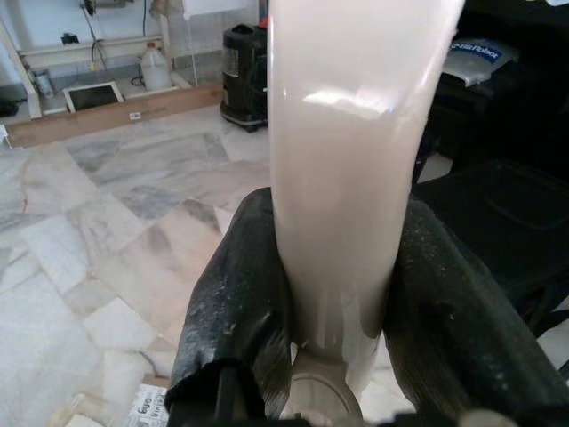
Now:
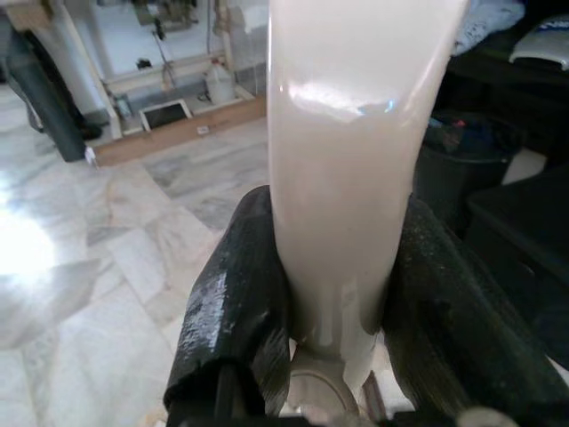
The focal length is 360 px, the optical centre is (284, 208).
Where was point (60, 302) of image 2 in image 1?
out of view
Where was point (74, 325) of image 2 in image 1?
out of view
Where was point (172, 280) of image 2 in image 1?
[95, 270]
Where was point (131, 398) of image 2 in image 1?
[43, 393]
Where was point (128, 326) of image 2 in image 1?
[43, 318]
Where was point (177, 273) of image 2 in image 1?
[101, 262]
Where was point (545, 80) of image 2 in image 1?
[453, 94]
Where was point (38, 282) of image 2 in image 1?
out of view
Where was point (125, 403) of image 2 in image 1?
[37, 399]
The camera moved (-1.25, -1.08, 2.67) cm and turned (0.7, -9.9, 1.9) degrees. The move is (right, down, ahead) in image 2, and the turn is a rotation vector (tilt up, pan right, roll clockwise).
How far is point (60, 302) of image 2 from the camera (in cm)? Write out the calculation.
In image 1: out of view, so can't triangulate
Estimated depth ≈ 104.3 cm
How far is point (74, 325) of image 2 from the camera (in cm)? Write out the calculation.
In image 1: out of view, so can't triangulate
Estimated depth ≈ 97.4 cm
